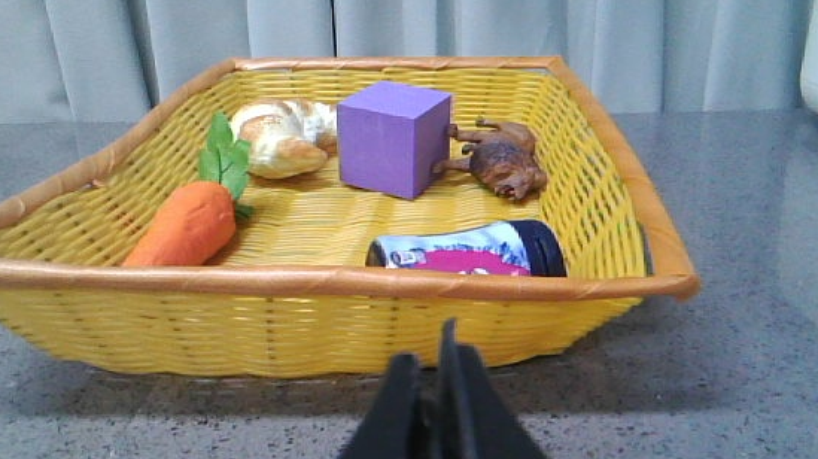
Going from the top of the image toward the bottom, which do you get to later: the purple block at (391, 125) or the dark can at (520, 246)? The dark can.
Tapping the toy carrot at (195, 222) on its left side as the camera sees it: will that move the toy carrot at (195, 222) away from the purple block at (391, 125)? No.
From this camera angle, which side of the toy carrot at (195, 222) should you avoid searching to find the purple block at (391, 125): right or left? Left.
